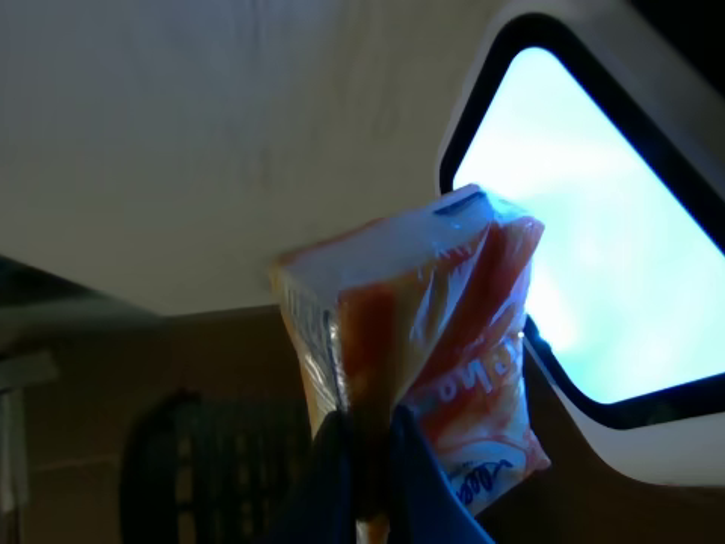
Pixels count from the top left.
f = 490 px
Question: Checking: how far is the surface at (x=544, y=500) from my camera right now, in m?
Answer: 0.283 m.

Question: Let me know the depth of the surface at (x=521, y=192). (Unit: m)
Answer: 0.121 m.

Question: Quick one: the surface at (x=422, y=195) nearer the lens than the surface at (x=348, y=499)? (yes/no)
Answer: No.

